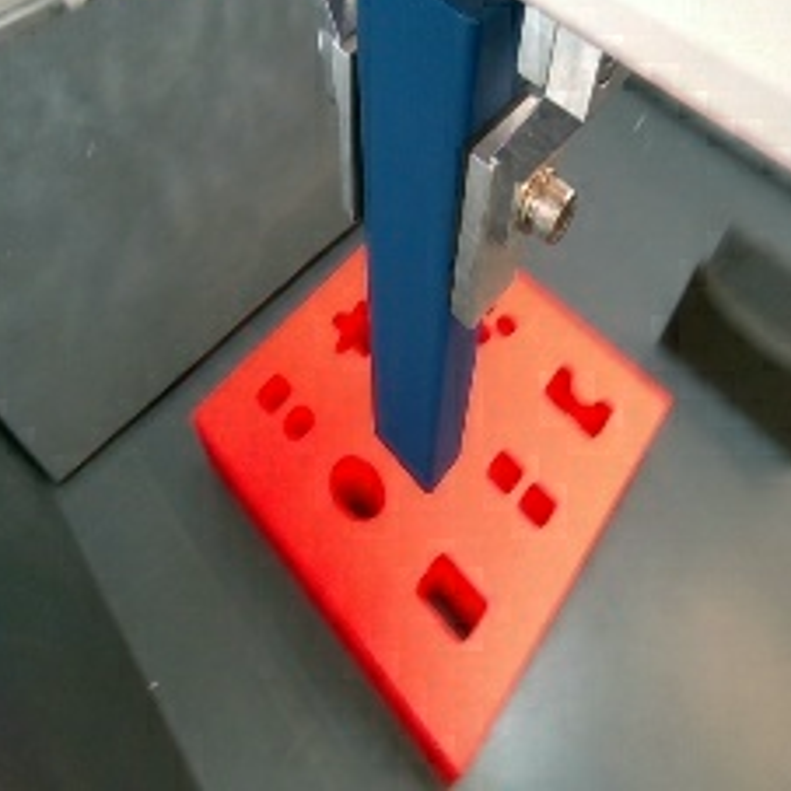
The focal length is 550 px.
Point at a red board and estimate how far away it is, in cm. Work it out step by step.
Location: (442, 596)
Edge pixels: (318, 601), (590, 329)
Size in the image = √((590 − 318)² + (601 − 329)²) = 385 px
True size ≈ 23.4 cm
Depth = focal length × true size ÷ size in the image = 550 × 23.4 ÷ 385 = 33.4 cm
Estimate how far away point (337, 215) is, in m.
0.49
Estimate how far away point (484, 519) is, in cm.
33.0
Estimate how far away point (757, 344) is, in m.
0.39
